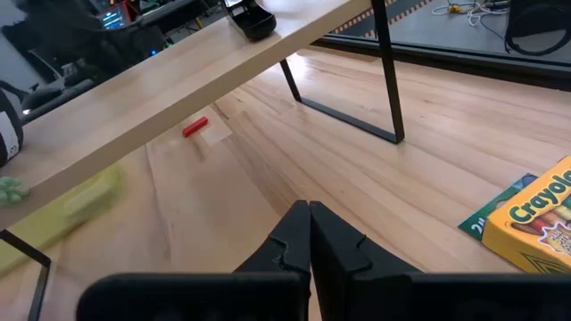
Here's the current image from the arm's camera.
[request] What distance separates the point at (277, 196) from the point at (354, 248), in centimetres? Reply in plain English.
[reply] Roughly 21.4 cm.
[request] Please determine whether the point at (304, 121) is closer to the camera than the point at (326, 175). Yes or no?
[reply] no
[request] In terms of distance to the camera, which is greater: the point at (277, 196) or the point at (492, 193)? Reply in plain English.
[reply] The more distant is the point at (277, 196).
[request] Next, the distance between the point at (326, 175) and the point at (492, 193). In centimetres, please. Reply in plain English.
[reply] They're about 13.2 cm apart.
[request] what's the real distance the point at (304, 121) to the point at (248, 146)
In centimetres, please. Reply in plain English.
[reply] 7.9 cm
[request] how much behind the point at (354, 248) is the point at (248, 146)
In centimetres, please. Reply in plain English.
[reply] 30.5 cm, approximately.
